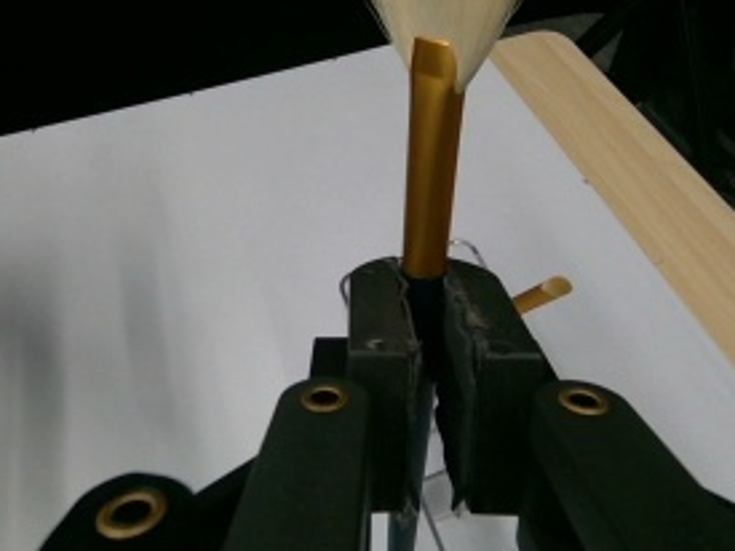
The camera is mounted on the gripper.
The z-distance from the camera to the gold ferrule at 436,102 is 8.2 cm.
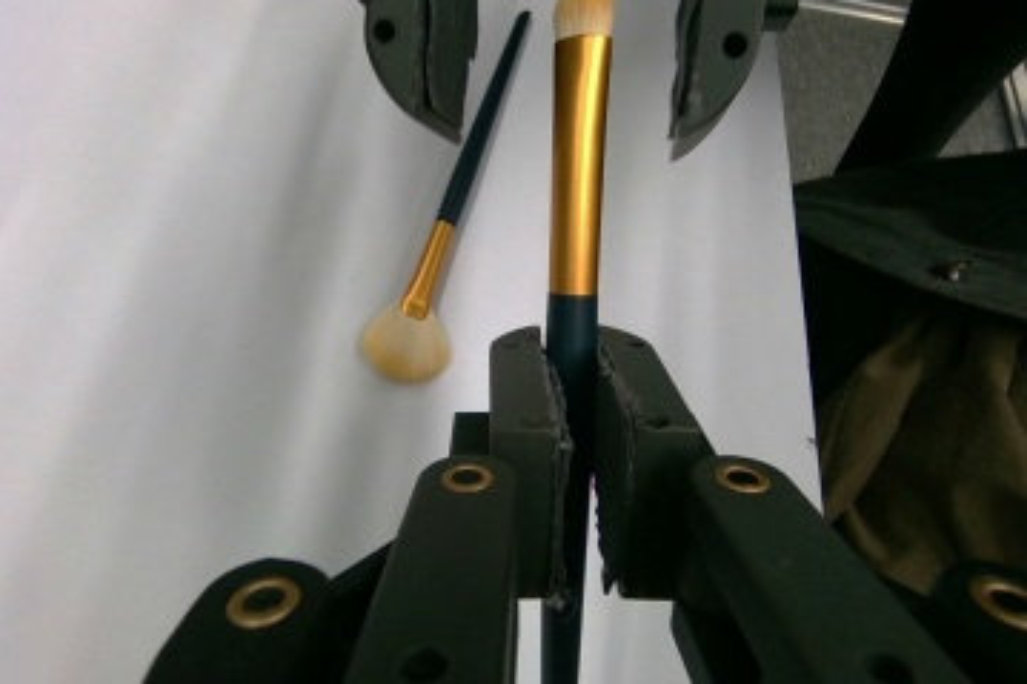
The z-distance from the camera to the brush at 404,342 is 19.1 cm.
